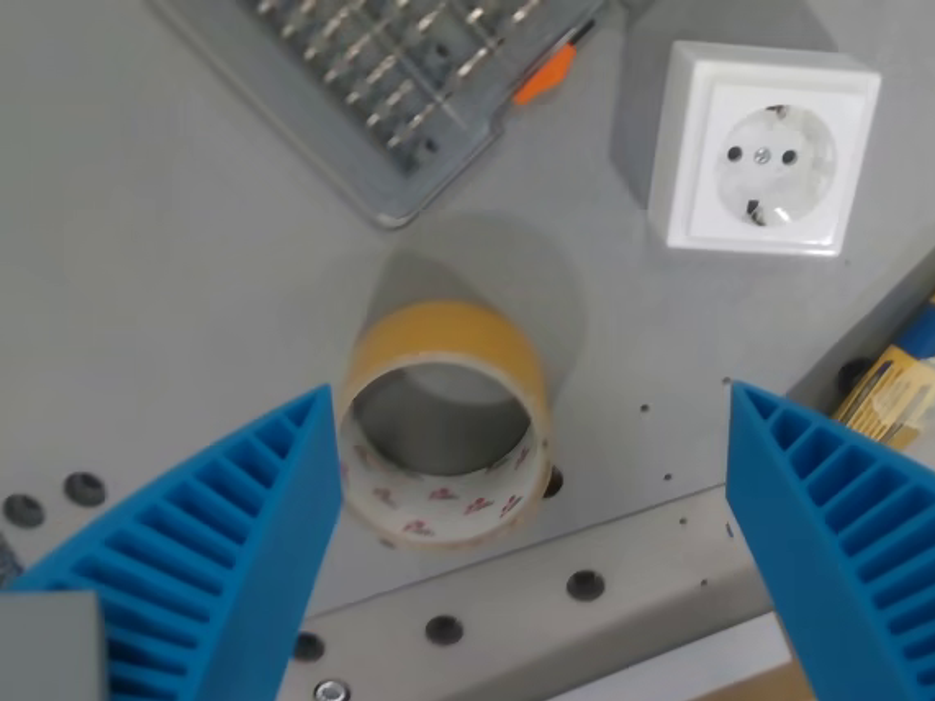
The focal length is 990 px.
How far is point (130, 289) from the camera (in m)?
0.389
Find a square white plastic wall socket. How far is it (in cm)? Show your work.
Pixel: (765, 126)
Edge pixels: (658, 138), (861, 162)
Apparent size = √((861 − 658)² + (162 − 138)²) = 204 px
Real size ≈ 7.0 cm
Depth = focal length × real size ÷ apparent size = 990 × 7.0 ÷ 204 = 34.0 cm
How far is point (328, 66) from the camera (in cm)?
34.4
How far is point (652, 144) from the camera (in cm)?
37.3
